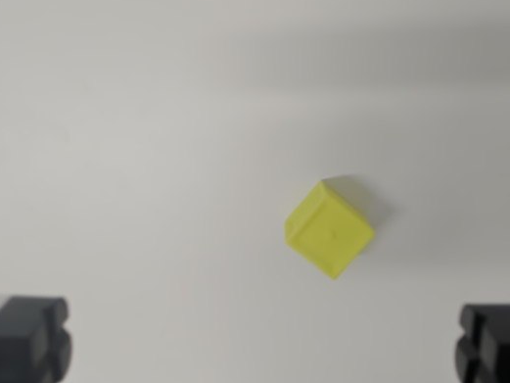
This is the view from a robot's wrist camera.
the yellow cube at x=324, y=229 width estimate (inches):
2.6
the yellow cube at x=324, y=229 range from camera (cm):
41.1
